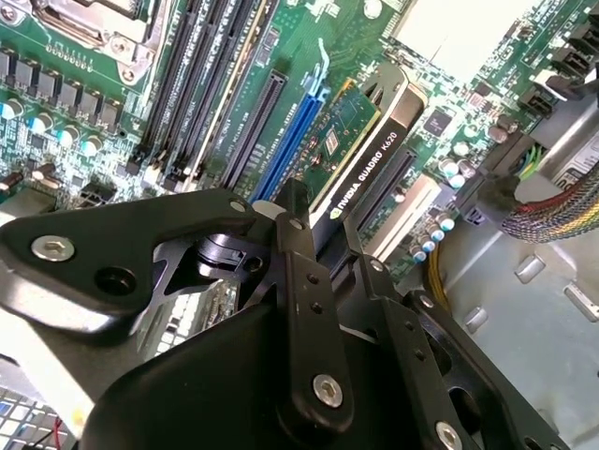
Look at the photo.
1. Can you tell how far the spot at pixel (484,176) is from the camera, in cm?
20.2 centimetres
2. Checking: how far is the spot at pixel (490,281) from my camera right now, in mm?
197 millimetres
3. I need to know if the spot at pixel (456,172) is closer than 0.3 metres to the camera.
Yes
